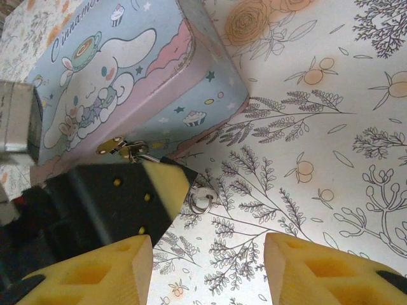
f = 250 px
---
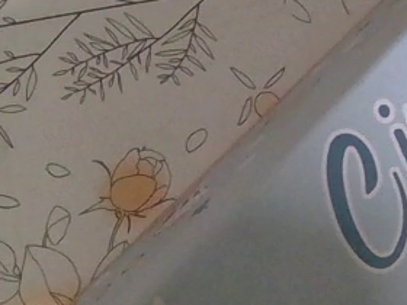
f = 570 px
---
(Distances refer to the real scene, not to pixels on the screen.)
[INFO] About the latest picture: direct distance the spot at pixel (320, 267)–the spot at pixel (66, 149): 87 millimeters
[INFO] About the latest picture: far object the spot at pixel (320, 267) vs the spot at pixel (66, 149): the spot at pixel (66, 149)
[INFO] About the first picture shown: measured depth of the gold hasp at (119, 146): 158 millimeters
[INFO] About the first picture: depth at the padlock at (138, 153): 160 millimeters
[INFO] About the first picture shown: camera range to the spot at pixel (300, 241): 81 millimeters
